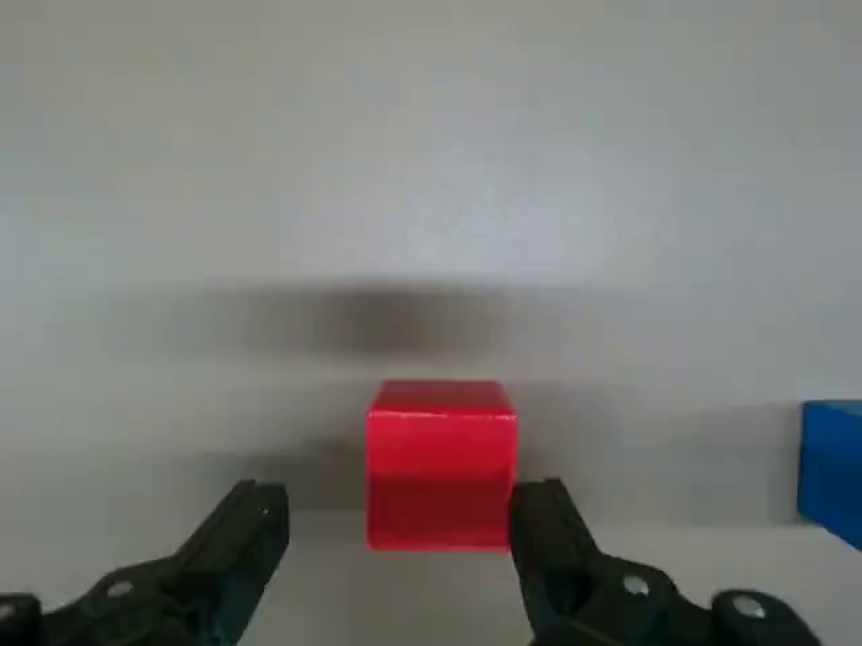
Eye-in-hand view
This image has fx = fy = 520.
**How far should the jaws open to grab the red block? A rough figure will do. Don't use digits.**
five centimetres

**What depth does the camera see the red block at? A rough figure will do. Don't use digits.**
seventeen centimetres

